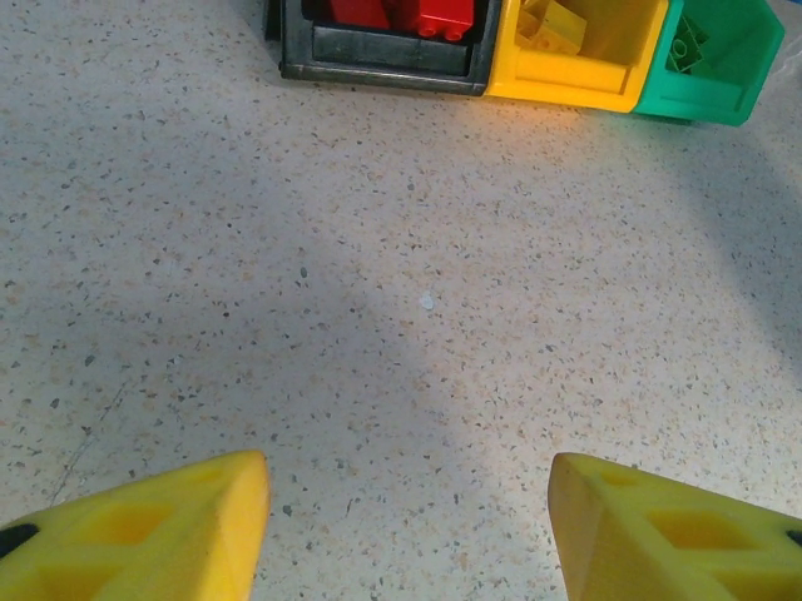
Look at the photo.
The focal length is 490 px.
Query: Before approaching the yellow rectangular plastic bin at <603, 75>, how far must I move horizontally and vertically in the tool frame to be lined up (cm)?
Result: Go 13 cm to the right and 6 cm up.
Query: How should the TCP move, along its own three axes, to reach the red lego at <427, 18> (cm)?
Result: The TCP reaches the red lego at <427, 18> after a tool-frame translation of 1 cm to the right, 9 cm up and 23 cm forward.
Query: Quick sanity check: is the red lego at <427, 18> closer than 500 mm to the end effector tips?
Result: Yes.
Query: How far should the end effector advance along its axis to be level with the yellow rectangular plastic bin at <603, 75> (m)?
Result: Roughly 0.28 m.
